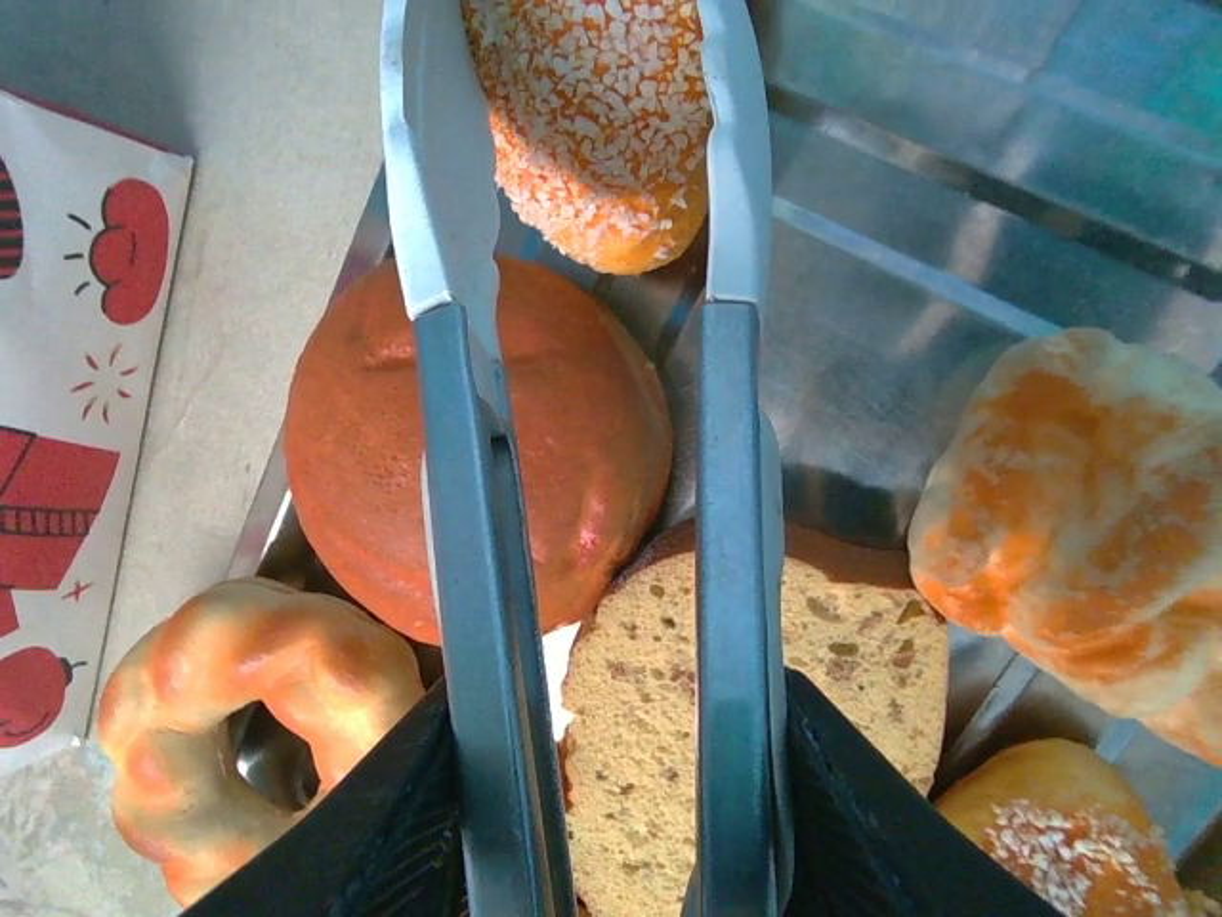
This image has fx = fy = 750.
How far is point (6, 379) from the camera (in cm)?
19.5
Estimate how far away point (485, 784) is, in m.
0.07
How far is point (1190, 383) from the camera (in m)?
0.12
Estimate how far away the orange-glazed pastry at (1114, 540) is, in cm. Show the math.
Real size ≈ 5.6 cm
Opposite edges: (1049, 671), (1199, 370)
Size in the image = √((1199 − 1049)² + (671 − 370)²) = 336 px
Distance from the camera = focal length × real size / size in the image = 750 × 5.6 / 336 = 12.5 cm
